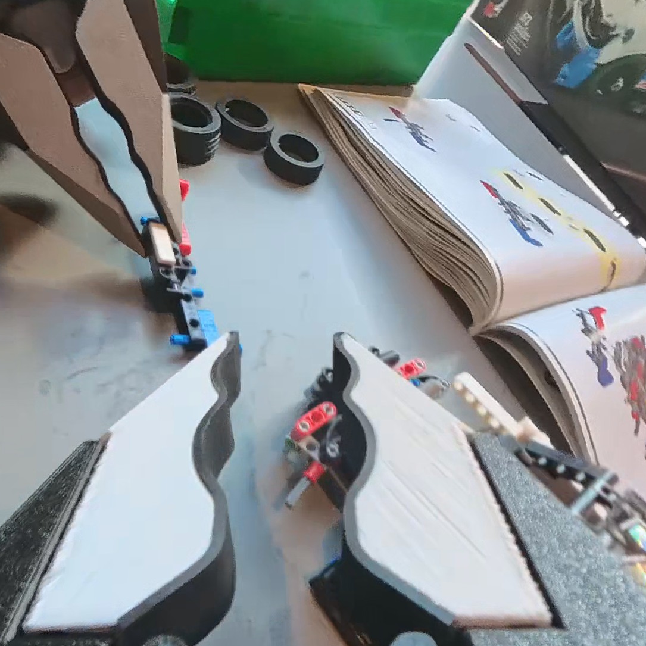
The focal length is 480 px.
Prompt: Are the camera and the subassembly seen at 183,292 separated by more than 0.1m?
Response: Yes

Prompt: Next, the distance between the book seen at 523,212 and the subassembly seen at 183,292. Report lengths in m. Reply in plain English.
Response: As the crow flies, the book seen at 523,212 to the subassembly seen at 183,292 is 0.268m.

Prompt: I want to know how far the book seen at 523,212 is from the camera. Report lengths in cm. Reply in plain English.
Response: The book seen at 523,212 appears at a camera distance of 38.3cm.

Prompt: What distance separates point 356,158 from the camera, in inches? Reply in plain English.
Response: In camera coordinates, point 356,158 has a depth of 15.3in.

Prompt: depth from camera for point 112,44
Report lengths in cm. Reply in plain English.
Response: The camera is separated from point 112,44 by 21.5cm.

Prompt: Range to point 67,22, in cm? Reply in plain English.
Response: Point 67,22 sits 22.1cm from the camera.

